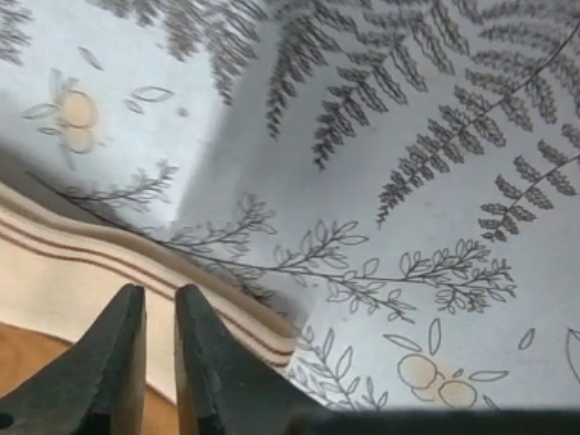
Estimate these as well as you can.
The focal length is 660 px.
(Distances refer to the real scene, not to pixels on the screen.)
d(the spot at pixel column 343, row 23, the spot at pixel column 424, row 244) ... 5 cm
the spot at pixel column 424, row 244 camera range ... 15 cm
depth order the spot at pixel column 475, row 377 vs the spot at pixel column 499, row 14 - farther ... the spot at pixel column 475, row 377
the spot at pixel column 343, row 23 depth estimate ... 14 cm
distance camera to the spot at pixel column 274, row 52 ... 15 cm
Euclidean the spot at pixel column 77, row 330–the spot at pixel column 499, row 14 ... 13 cm
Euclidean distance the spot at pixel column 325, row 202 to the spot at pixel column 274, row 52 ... 4 cm
